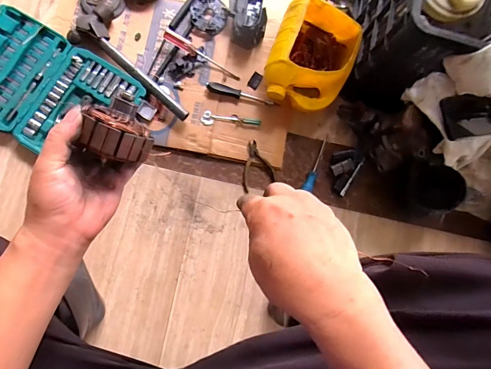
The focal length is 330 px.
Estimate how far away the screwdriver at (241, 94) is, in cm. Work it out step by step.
Opposite edges: (205, 86), (276, 104)
Real span across the view ≈ 16.7 cm
Apparent span = √((276 - 205)² + (104 - 86)²) = 73 px
Depth = focal length · real span / apparent span = 330 · 16.7 / 73 = 75.5 cm
